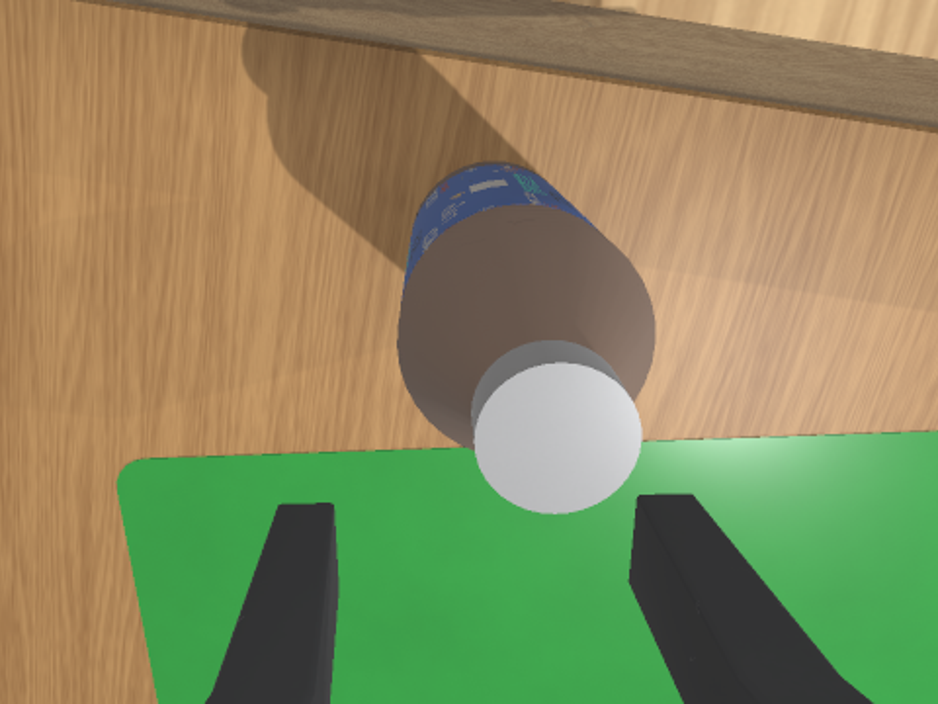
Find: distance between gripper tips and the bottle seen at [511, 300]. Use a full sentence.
The gap from the gripper tips to the bottle seen at [511, 300] is around 0.086 meters.
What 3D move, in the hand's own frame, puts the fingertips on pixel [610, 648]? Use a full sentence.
Getting the fingertips onto pixel [610, 648] requires moving 0.094 meters to the right, 0.211 meters down and 0.224 meters forward.
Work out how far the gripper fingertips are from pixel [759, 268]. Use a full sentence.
Distance from the claw tips to pixel [759, 268] is estimated at 0.268 meters.
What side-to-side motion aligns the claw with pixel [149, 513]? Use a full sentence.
The lateral offset of pixel [149, 513] from the gripper fingertips is 0.118 meters to the left.
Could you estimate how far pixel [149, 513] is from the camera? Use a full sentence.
In this image, the depth of pixel [149, 513] is roughly 0.369 meters.
